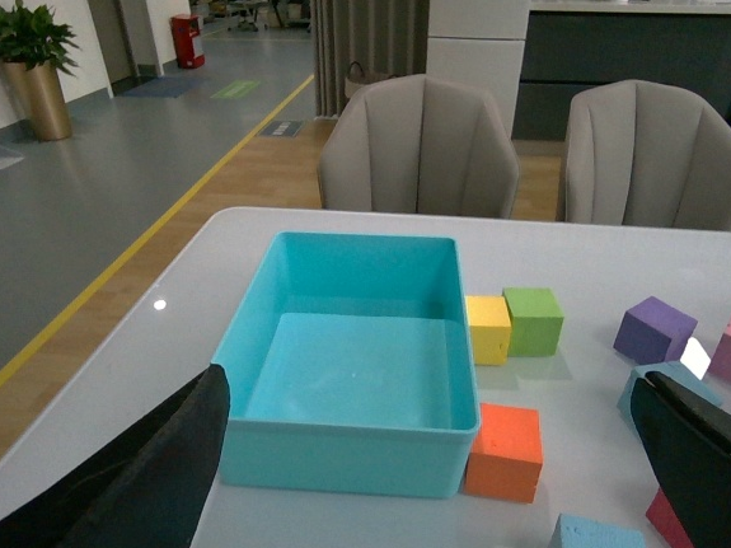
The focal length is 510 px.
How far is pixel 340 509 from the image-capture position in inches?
17.49

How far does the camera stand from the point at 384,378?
0.581m

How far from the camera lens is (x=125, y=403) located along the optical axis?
1.829ft

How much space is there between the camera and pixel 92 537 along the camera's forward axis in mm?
62

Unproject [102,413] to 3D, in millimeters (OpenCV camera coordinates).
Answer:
(-281, 150, 546)

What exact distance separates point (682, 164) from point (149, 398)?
104.9cm

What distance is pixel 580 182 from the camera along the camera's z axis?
100.6cm

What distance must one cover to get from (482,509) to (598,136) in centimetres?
82.3

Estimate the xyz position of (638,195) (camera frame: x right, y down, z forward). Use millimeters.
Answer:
(566, -163, 1030)

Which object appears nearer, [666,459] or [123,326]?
[666,459]

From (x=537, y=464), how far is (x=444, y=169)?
0.709m

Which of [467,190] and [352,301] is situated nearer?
[352,301]

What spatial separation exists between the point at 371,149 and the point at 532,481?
73.9 centimetres

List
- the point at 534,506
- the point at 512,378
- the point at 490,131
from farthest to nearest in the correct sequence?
the point at 490,131 → the point at 512,378 → the point at 534,506

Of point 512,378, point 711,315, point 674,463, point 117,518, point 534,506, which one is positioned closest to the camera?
point 117,518

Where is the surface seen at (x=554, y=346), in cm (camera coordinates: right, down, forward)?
(22.6, 8.7, 59.7)

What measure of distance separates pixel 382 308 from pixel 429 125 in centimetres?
46.5

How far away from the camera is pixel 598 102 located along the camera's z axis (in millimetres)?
994

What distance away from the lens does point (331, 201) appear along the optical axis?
3.390 ft

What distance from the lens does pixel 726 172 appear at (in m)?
0.983

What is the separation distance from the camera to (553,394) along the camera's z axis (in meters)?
0.557

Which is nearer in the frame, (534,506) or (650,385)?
(650,385)

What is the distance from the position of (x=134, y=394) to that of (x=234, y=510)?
0.202 meters
